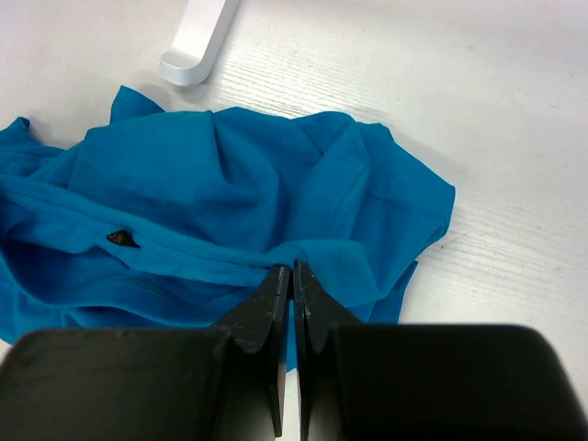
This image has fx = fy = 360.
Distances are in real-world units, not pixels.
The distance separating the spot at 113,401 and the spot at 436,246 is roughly 25.4 cm.
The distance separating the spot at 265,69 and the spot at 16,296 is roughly 23.8 cm.
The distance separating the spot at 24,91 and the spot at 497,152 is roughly 39.7 cm.
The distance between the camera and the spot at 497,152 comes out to 24.9 cm.
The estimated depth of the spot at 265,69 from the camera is 28.3 cm.
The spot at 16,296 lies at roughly 23.8 cm from the camera.
